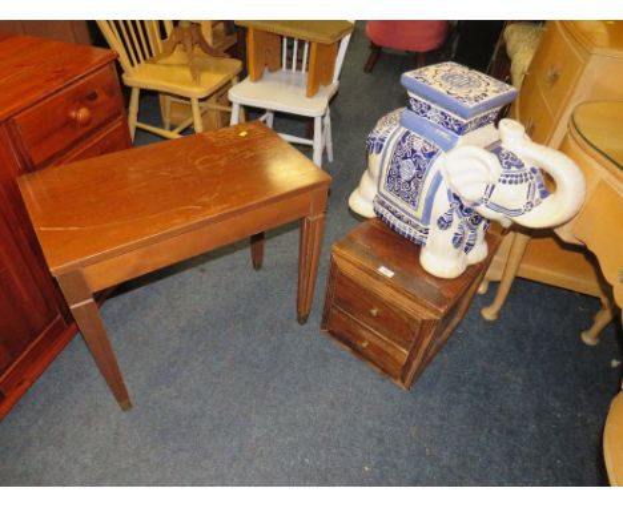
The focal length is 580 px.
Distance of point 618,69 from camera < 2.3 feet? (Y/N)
N
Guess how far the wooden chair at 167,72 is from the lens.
6.6 feet
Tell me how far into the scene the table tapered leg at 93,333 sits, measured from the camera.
3.8 feet
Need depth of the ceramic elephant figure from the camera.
3.8 feet
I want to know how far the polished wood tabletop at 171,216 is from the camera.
3.7 feet
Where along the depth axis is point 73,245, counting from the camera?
3.5 feet
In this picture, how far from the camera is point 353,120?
8.7 feet
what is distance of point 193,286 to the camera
5.7 feet
